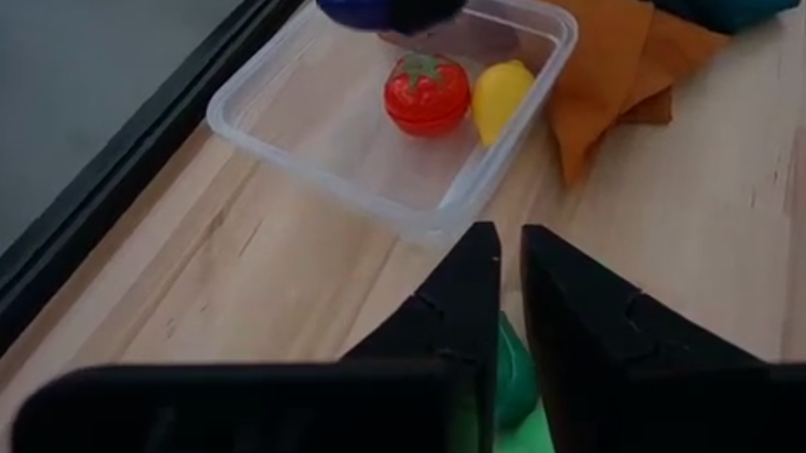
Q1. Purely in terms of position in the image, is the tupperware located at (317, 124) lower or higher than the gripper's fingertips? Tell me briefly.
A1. The tupperware located at (317, 124) is higher in the image.

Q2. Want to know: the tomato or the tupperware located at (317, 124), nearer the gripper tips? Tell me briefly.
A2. Nearer: the tomato

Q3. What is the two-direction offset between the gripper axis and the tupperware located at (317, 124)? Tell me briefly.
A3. Go 11.0 cm left and 5.7 cm down.

